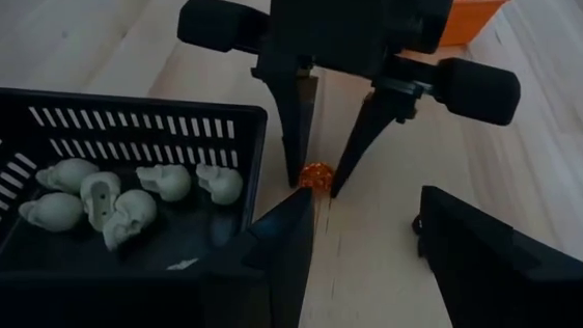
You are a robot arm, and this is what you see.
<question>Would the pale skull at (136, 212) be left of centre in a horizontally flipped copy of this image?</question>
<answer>No</answer>
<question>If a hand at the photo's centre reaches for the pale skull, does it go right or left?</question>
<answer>Left</answer>
